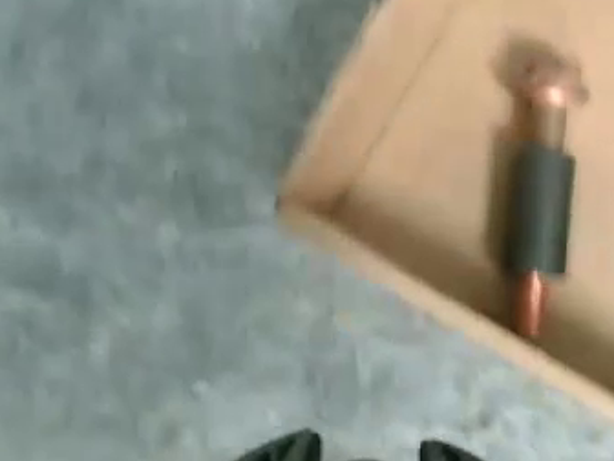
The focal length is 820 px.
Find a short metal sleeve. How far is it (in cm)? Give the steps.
Location: (543, 172)
Endpoints: (535, 271), (545, 147)
Span in pixels = √((545 - 535)² + (271 - 147)²) = 124 px
True span ≈ 3.4 cm
Depth = focal length × true span / span in pixels = 820 × 3.4 / 124 = 22.5 cm
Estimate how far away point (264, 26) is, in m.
0.25
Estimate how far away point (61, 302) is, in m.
0.25
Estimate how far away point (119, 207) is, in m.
0.25
